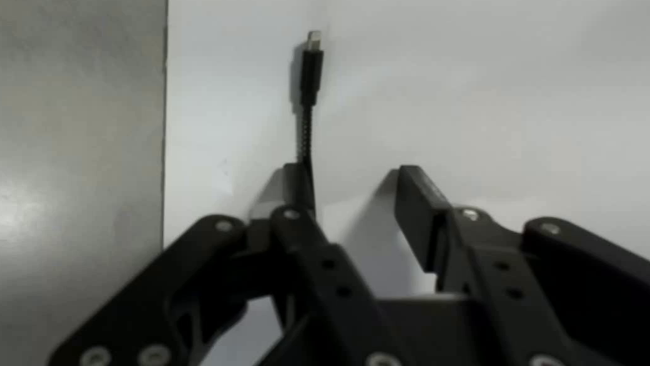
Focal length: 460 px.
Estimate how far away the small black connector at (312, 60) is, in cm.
16.6
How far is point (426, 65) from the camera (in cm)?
16.7
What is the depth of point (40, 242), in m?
0.189
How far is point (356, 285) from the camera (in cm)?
9.1
